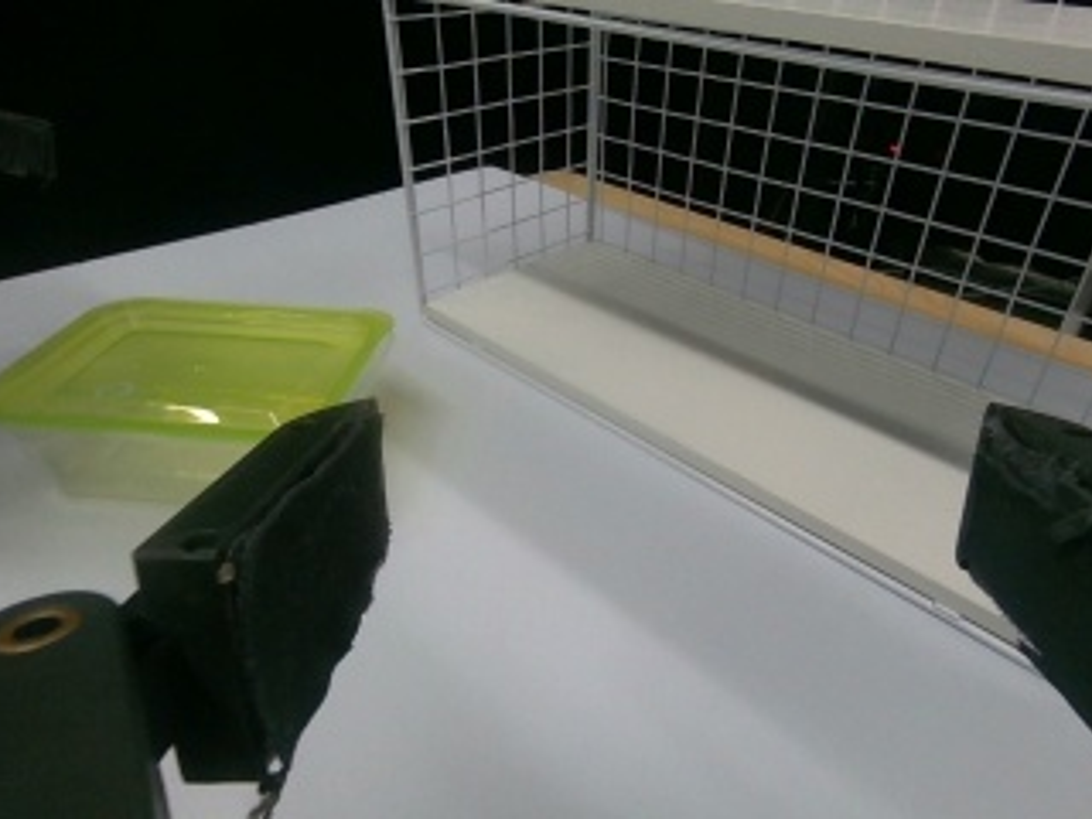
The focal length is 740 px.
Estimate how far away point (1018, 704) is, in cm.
25.5
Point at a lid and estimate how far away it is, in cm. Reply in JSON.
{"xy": [162, 366], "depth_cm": 34.2}
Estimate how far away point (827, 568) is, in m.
0.31
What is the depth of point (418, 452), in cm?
36.3
